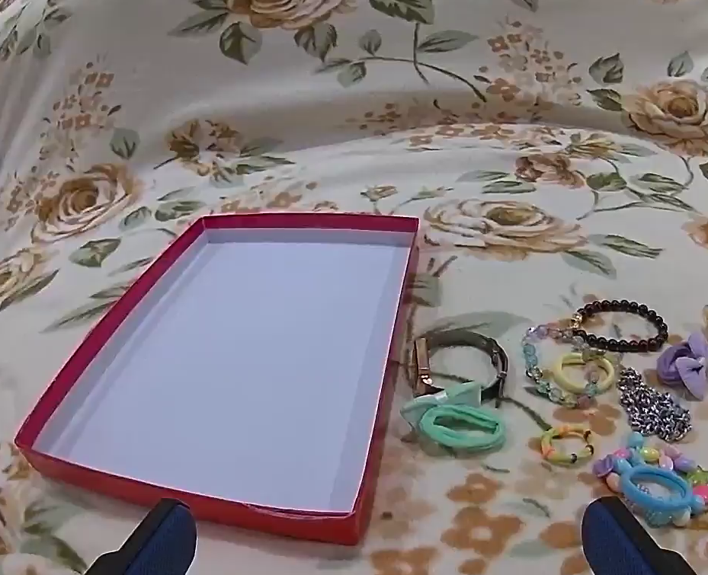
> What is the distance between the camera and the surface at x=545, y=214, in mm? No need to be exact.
The estimated depth of the surface at x=545, y=214 from the camera is 426 mm.
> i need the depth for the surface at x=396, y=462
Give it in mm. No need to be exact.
The surface at x=396, y=462 sits 222 mm from the camera.
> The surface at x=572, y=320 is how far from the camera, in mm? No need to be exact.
The z-distance from the camera to the surface at x=572, y=320 is 302 mm.
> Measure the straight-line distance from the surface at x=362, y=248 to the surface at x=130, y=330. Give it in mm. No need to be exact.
Taking depth into account, the surface at x=362, y=248 and the surface at x=130, y=330 are 207 mm apart.
